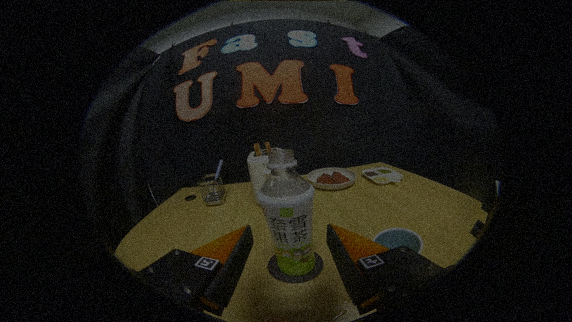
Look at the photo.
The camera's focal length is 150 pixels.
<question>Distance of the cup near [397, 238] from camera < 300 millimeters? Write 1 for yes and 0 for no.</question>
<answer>1</answer>
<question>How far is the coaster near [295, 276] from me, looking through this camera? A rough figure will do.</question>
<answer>169 millimeters.</answer>
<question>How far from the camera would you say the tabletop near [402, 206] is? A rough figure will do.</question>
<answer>318 millimeters.</answer>
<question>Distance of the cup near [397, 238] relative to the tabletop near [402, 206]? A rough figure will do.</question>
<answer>264 millimeters.</answer>
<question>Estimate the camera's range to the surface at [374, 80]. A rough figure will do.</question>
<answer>646 millimeters.</answer>
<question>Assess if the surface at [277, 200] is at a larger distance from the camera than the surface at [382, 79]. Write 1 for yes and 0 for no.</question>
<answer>0</answer>
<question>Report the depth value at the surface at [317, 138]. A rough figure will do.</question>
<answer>693 millimeters.</answer>
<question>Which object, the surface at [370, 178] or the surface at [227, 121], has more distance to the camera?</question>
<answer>The surface at [227, 121].</answer>
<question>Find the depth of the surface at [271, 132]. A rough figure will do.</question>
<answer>658 millimeters.</answer>
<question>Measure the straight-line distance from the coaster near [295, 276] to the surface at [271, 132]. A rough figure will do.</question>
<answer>626 millimeters.</answer>
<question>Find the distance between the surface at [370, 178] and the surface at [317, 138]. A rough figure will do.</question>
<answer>336 millimeters.</answer>
